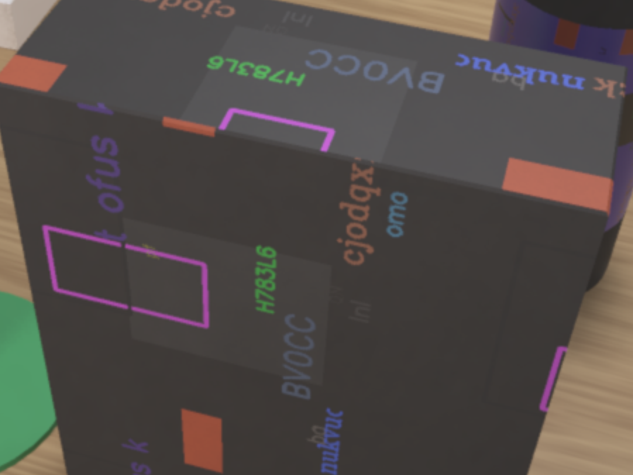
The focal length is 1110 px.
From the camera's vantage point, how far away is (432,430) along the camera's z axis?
1.063 feet

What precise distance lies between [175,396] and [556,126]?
0.148 m

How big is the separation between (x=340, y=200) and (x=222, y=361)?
0.263 ft

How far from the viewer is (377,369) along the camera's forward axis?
31.2 centimetres

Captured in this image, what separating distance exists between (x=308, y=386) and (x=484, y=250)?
0.081 metres

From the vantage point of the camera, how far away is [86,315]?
0.332 m

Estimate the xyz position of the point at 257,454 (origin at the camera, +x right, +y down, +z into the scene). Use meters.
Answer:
(-0.019, 0.070, 0.357)

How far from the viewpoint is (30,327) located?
0.487 meters

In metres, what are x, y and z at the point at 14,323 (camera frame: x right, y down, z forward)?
(-0.133, 0.038, 0.488)

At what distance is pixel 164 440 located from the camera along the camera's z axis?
36.6 cm

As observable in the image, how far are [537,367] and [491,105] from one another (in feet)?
0.231

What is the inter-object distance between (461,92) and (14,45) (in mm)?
418

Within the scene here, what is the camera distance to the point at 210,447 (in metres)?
0.362

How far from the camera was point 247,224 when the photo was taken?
0.287m

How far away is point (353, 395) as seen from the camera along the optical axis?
0.323 m

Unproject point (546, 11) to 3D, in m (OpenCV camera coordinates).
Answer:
(0.086, -0.085, 0.418)

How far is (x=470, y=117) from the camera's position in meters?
0.276
